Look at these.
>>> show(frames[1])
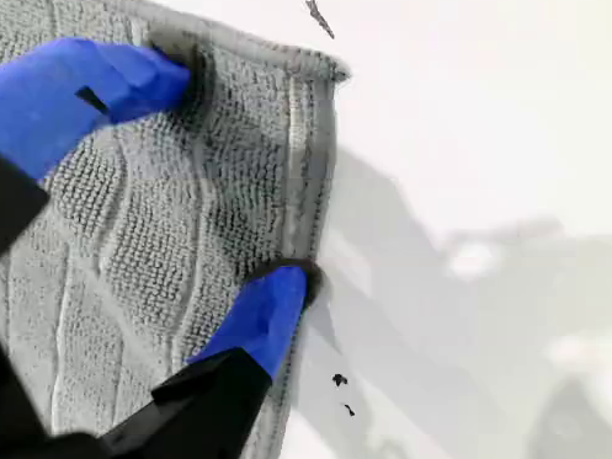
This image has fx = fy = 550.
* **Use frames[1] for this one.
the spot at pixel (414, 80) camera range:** 12.2 centimeters
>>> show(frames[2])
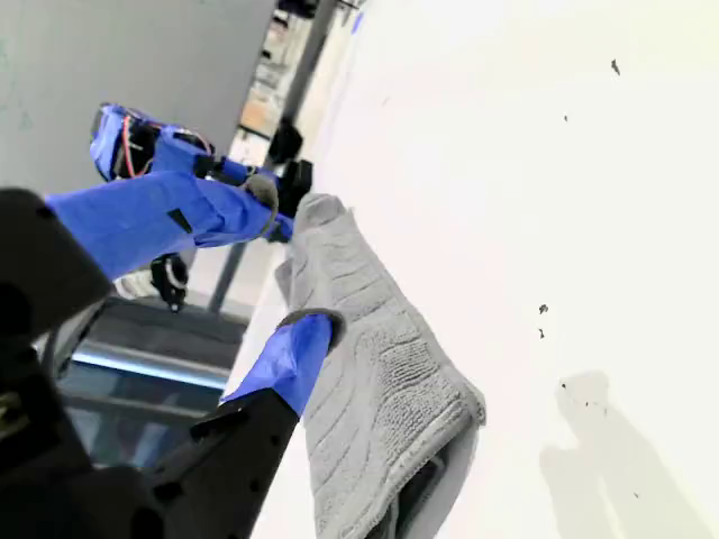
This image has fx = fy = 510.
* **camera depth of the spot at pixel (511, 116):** 24.6 centimeters
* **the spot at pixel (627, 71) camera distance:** 18.3 centimeters
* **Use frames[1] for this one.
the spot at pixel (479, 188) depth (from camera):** 12.2 centimeters
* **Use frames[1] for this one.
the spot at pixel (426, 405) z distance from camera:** 14.2 centimeters
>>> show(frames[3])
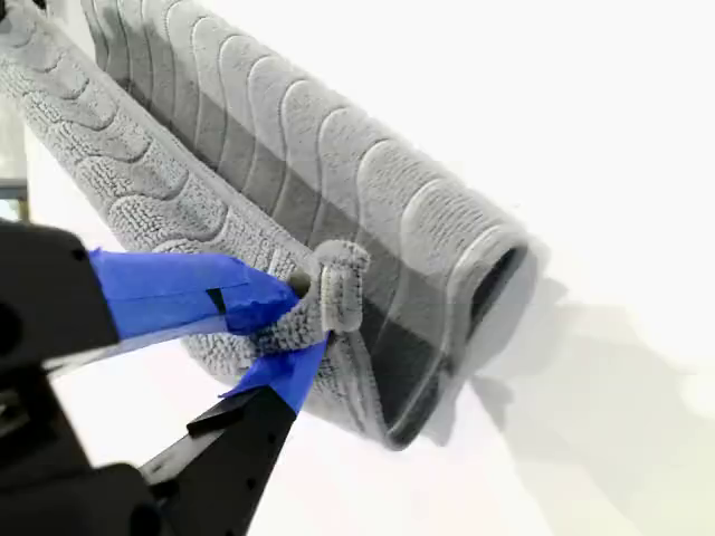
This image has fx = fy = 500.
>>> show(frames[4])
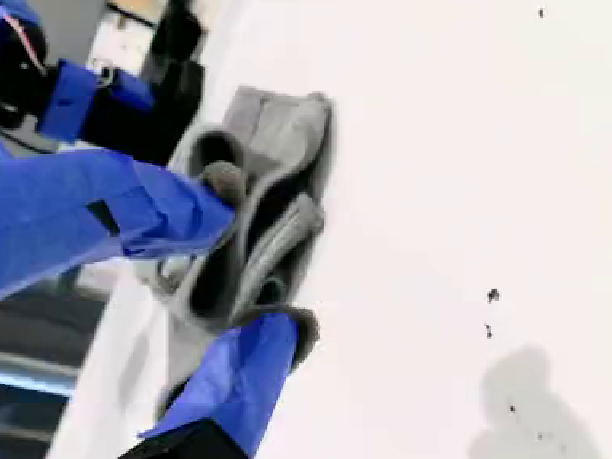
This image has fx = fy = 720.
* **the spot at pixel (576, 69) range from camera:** 17.3 centimeters
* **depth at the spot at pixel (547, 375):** 14.3 centimeters
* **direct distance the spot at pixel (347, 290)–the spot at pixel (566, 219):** 9.1 centimeters
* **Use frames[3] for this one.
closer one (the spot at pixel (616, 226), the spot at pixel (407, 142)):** The spot at pixel (616, 226)
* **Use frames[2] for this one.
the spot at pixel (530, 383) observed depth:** 17.2 centimeters
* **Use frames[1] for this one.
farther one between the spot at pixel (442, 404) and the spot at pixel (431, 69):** The spot at pixel (442, 404)
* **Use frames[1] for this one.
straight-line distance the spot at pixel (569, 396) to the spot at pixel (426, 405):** 3.5 centimeters
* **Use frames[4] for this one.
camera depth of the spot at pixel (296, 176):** 30.8 centimeters
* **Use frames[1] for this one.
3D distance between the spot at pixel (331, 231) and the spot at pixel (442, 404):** 5.2 centimeters
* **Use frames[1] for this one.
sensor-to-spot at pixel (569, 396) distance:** 12.5 centimeters
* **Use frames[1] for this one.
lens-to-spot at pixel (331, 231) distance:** 14.2 centimeters
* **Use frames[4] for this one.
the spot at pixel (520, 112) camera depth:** 18.6 centimeters
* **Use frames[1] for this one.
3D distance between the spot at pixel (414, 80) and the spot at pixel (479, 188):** 2.8 centimeters
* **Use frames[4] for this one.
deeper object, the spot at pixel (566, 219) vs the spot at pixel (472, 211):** The spot at pixel (472, 211)
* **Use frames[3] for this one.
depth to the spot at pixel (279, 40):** 20.6 centimeters
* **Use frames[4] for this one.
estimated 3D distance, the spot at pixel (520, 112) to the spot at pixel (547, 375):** 7.4 centimeters
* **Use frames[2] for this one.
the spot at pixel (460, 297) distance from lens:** 23.1 centimeters
